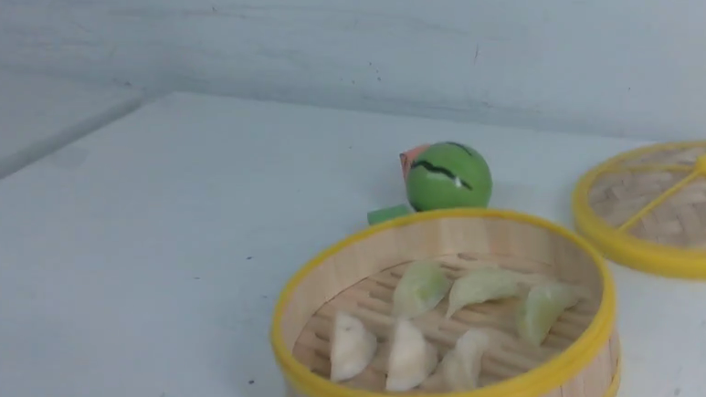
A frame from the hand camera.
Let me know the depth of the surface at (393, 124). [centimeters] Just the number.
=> 103.7
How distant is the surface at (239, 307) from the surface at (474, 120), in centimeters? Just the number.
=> 38.3
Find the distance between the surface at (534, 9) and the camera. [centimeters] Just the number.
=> 84.3
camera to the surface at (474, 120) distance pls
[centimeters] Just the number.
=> 95.7
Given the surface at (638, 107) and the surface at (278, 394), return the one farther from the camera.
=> surface at (638, 107)
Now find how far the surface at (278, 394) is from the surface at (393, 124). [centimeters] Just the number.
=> 51.2
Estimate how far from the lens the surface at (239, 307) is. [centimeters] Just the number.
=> 71.7
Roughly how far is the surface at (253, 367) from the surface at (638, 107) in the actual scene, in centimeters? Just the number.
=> 46.9
